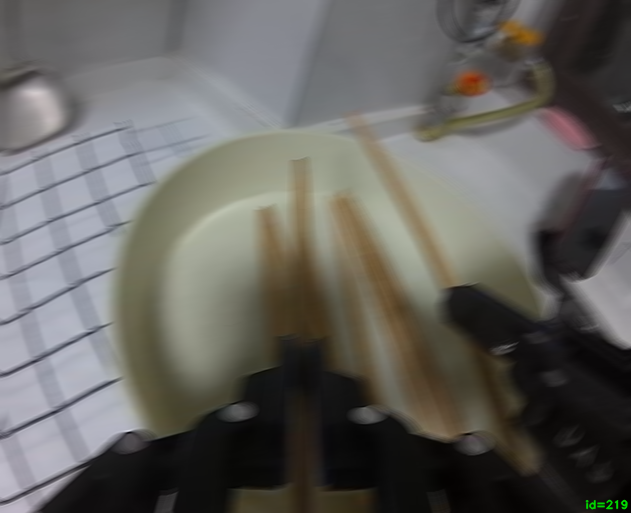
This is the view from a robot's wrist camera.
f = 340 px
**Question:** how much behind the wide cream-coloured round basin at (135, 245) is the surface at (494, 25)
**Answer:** Roughly 0.175 meters.

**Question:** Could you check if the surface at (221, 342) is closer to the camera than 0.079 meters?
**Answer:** No.

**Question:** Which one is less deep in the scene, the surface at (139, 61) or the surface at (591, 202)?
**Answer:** The surface at (591, 202).

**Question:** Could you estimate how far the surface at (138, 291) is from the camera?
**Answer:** Its depth is about 0.171 meters.

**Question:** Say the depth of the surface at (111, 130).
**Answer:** Looks like 0.283 meters.

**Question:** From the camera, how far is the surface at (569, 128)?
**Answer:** The surface at (569, 128) sits about 0.392 meters away.

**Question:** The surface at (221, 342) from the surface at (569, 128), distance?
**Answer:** approx 0.550 meters

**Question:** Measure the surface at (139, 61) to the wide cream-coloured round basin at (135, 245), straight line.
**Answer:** Around 0.368 meters.

